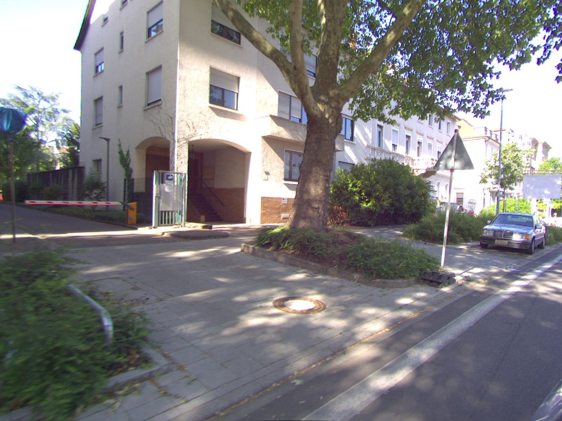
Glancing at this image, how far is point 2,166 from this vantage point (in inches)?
1689

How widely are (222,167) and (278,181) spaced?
3769 millimetres

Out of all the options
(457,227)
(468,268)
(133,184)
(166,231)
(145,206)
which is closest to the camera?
(468,268)

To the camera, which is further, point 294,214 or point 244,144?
point 244,144

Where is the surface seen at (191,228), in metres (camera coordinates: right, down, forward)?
(-3.32, 0.66, 13.08)

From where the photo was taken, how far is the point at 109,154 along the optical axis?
20.9 m

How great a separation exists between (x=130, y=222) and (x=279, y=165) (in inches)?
314

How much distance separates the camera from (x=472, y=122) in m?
53.5

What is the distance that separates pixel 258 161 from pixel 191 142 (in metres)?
3.87

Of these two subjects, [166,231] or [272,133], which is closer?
[166,231]

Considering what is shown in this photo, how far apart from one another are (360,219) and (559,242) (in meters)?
9.35

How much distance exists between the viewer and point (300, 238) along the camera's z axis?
25.2 feet

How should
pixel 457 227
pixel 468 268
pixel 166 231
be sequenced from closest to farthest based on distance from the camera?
pixel 468 268, pixel 166 231, pixel 457 227

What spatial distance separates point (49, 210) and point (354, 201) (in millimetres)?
19951

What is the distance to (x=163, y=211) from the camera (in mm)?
13612

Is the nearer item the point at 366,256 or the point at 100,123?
the point at 366,256

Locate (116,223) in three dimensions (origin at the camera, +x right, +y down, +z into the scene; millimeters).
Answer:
(-7087, 528, 15325)

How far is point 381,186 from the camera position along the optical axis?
18.3 meters

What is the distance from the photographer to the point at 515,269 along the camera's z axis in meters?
8.71

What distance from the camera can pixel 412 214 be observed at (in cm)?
2254

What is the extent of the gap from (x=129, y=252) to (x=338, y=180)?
13781 millimetres

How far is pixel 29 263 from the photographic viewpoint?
4.19m

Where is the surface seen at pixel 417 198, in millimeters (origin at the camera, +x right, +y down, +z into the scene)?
(8492, -749, 21310)
